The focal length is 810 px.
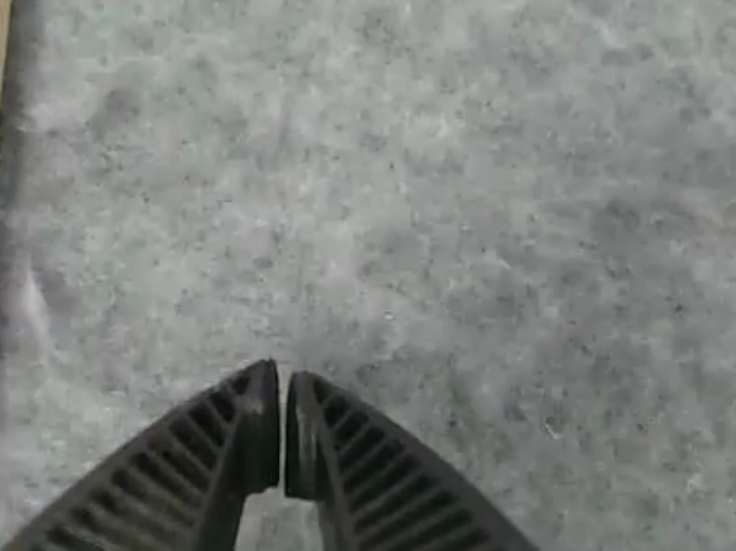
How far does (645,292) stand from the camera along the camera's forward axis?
0.169m

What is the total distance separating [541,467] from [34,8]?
13.2 cm

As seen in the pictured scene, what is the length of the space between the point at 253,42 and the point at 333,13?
0.060 feet

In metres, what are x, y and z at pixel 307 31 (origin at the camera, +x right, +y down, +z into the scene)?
(-0.012, -0.050, 0.165)

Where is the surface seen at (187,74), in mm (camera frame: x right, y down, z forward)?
(-36, -40, 158)

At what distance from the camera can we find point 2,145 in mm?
148

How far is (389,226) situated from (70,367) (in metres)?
0.066

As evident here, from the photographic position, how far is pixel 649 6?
0.182 meters

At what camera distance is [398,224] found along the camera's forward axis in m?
0.162

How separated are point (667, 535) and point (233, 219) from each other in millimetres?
102

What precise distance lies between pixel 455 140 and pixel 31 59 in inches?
3.36

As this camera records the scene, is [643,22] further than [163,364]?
Yes

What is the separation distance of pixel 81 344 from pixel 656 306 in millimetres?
113

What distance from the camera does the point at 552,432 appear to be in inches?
6.30

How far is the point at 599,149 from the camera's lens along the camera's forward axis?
173 millimetres

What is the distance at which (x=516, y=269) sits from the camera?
165 millimetres

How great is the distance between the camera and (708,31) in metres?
0.184

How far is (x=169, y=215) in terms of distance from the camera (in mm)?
153

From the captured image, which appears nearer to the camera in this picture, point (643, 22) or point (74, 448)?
point (74, 448)

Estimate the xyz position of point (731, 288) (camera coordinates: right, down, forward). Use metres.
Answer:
(0.075, 0.003, 0.173)
